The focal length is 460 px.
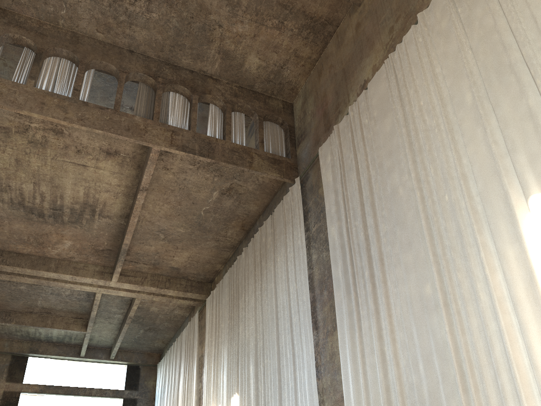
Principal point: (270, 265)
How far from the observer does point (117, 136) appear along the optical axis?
10.0 metres

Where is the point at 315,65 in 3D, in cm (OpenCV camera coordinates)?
(114, -512, 1189)

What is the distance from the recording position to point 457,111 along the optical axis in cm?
646

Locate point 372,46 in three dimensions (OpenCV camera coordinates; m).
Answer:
(2.05, -4.41, 9.33)

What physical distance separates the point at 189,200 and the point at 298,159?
3337 millimetres

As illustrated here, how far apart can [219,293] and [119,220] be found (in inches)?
162

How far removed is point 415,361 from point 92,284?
43.0ft

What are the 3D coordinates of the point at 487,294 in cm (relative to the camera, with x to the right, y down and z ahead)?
(258, 34, 551)

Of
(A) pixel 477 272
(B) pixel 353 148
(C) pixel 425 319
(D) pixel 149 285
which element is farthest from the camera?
(D) pixel 149 285

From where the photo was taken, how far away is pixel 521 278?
5099mm

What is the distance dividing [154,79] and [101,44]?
4.71 ft

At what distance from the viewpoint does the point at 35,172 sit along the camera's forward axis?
1185cm

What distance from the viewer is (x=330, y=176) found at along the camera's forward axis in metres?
9.69

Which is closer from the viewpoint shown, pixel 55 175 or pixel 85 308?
pixel 55 175

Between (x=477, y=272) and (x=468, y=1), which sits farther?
(x=468, y=1)

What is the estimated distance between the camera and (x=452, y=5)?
694 cm

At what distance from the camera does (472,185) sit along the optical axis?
19.9 ft

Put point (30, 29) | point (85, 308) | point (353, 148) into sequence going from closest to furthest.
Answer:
1. point (353, 148)
2. point (30, 29)
3. point (85, 308)

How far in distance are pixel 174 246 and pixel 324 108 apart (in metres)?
6.89

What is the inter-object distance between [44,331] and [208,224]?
12.1m

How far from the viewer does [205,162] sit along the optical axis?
11.7 m

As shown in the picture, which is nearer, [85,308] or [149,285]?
[149,285]

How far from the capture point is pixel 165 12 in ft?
34.5
